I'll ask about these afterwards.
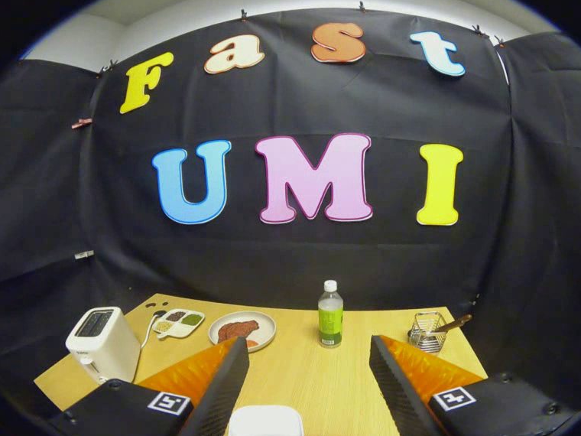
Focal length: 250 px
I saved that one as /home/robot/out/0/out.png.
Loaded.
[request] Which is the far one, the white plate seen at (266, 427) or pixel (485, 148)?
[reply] pixel (485, 148)
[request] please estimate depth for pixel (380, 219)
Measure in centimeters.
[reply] 76.6
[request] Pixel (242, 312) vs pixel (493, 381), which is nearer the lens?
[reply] pixel (493, 381)
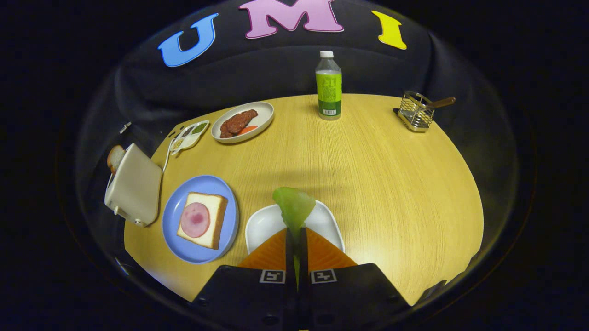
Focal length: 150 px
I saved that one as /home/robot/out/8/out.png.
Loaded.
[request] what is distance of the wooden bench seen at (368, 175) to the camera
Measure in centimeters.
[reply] 25.6
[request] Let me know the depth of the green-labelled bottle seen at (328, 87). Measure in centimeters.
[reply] 29.0
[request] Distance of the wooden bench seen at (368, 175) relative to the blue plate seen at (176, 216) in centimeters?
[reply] 40.9
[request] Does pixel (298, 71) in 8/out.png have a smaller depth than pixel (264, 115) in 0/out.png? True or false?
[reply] True
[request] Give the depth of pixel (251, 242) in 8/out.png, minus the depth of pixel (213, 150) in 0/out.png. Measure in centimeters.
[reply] -61.0
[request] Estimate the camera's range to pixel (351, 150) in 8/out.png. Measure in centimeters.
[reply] 30.0
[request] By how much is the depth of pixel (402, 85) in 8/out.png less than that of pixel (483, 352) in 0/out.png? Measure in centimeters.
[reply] 20.3
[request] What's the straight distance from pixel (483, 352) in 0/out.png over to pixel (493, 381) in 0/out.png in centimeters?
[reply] 112.7
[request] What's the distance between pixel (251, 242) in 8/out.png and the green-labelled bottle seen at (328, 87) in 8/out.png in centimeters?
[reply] 38.5
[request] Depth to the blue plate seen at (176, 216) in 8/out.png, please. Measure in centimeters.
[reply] 23.6
